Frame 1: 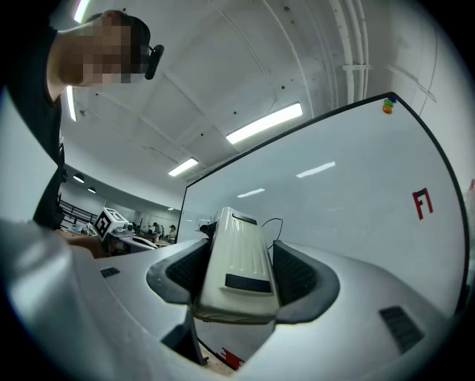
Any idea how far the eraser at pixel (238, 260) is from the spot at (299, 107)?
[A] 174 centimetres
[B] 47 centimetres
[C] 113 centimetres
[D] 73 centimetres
[A]
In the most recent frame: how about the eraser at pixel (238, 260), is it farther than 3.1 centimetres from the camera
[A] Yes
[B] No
[A]
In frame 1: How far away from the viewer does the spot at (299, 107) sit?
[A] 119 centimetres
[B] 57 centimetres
[A]
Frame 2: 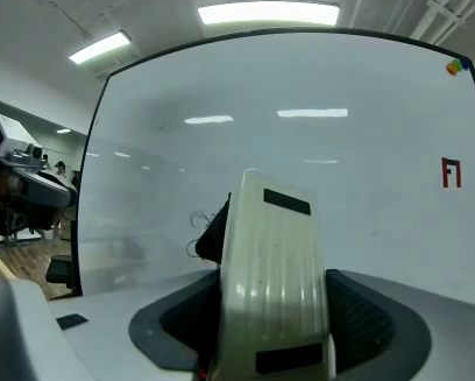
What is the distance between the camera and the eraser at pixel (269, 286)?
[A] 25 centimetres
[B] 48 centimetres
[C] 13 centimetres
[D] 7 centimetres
[D]
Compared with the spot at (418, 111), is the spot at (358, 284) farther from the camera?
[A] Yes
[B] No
[B]
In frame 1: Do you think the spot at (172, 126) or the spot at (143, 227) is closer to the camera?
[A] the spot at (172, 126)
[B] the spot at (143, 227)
[A]
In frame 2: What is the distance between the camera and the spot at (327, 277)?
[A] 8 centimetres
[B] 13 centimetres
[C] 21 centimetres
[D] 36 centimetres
[A]
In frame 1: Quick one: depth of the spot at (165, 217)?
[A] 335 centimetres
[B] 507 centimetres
[B]
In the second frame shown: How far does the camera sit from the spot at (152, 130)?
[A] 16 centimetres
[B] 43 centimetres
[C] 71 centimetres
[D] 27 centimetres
[B]
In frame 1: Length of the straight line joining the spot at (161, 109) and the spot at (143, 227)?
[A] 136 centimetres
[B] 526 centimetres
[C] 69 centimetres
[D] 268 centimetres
[B]
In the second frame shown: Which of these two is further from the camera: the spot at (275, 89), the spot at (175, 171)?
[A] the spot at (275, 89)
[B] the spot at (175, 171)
[B]
